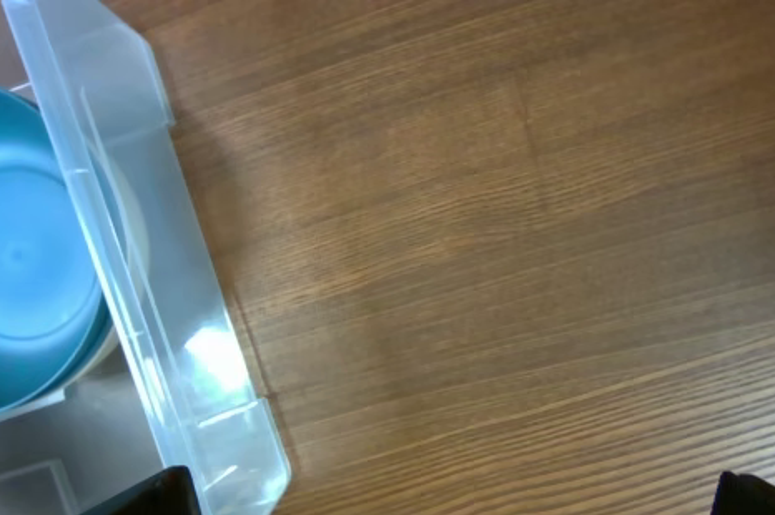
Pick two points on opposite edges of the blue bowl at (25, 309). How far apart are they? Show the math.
Real span: about 19.0 cm
Edges: (24, 102), (24, 401)
Span in the image = 401 - 102 = 299 px
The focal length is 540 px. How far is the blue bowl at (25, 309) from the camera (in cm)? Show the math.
Distance = focal length * real span / span in the image = 540 * 19.0 / 299 = 34.3 cm
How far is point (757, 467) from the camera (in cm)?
36.8
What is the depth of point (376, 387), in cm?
38.1
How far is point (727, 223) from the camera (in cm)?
36.0
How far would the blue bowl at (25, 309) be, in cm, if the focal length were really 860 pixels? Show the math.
Distance = focal length * real span / span in the image = 860 * 19.0 / 299 = 54.6 cm
